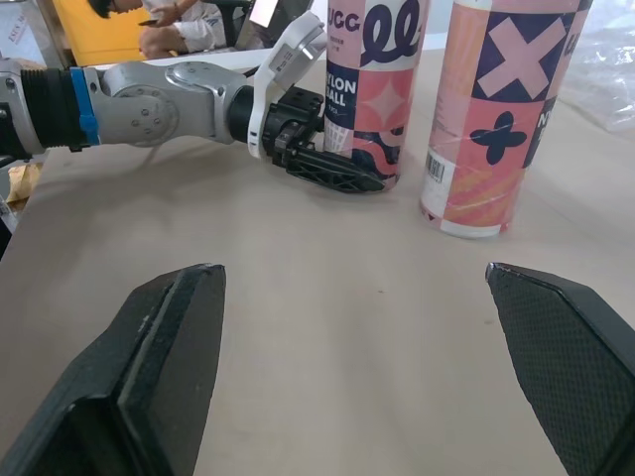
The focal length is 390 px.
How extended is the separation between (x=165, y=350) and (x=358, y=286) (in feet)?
0.580

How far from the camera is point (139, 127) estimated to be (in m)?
0.309

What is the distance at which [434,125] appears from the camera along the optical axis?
25.0 centimetres

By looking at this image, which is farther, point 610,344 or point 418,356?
point 418,356

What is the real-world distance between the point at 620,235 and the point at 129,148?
414 mm

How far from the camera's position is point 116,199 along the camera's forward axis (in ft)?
1.007

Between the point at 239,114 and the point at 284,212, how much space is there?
0.316ft

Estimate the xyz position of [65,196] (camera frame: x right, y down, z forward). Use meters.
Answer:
(-0.204, -0.034, 0.312)

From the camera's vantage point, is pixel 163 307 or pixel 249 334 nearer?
pixel 163 307

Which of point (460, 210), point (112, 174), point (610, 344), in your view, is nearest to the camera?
point (610, 344)

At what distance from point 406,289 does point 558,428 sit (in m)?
0.155

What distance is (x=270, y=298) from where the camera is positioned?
8.77 inches

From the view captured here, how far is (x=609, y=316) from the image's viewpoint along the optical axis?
67mm

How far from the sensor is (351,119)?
11.07 inches

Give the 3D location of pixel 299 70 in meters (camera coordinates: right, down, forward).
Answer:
(-0.014, -0.124, 0.286)

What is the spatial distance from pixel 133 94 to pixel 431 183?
232mm

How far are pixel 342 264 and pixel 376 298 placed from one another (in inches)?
1.36

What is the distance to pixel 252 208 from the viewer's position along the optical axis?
29.5 cm

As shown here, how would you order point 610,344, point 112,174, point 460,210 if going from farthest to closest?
point 112,174 → point 460,210 → point 610,344

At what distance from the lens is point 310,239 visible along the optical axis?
0.265 meters

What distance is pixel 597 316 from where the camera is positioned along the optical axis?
0.067m

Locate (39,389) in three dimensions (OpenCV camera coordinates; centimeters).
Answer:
(-13.1, 7.1, 18.1)

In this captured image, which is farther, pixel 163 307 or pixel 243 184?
pixel 243 184
